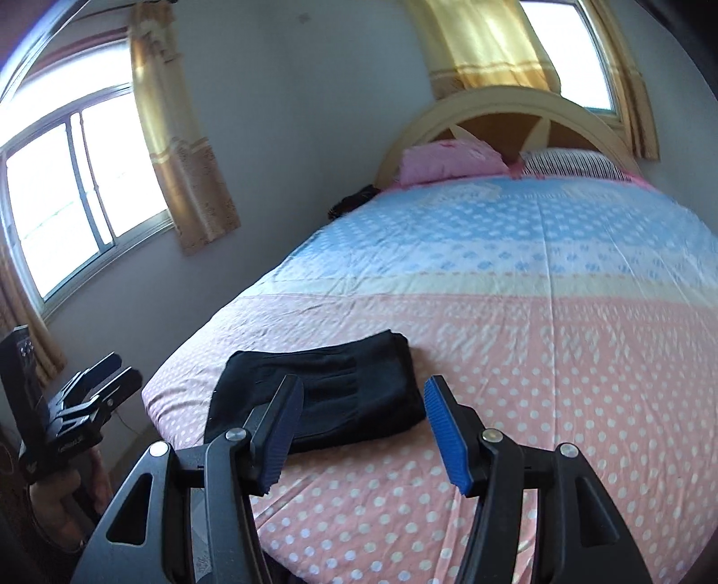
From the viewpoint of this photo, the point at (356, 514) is 197 millimetres away.
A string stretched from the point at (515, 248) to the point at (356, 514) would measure 547 millimetres.
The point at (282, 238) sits 1802 millimetres from the camera.
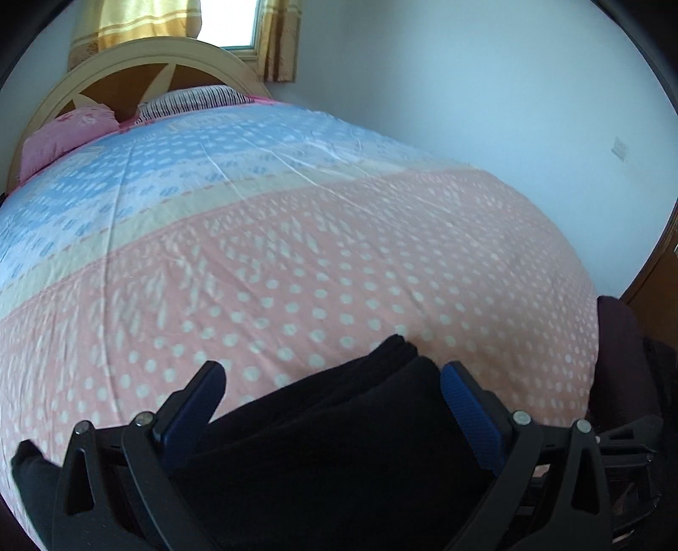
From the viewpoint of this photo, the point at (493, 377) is 164 millimetres away.
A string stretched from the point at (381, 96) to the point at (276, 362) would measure 1887 millimetres.
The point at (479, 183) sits 478 millimetres from the camera.
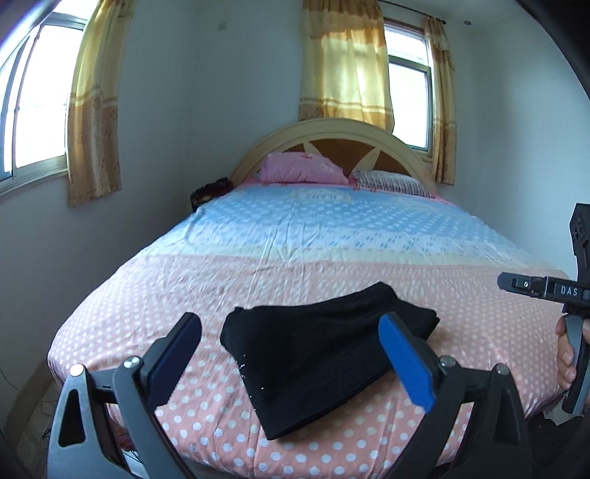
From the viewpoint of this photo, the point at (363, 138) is 1680 millimetres away.
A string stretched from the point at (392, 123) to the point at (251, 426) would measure 2217 millimetres.
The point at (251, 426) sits 186 millimetres from the camera.
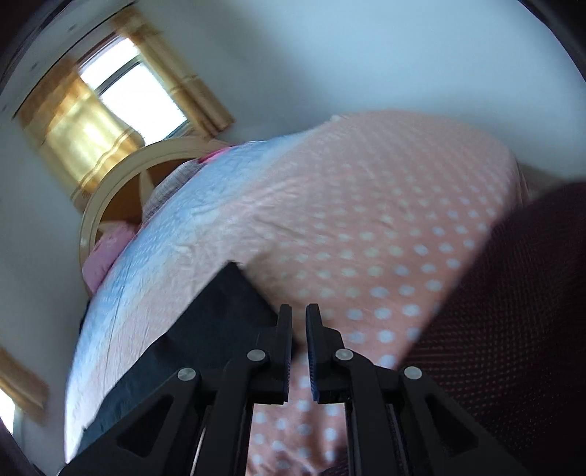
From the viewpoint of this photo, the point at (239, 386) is 60 millimetres away.
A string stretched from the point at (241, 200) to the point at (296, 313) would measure 295 millimetres.
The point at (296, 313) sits 199 millimetres from the camera.
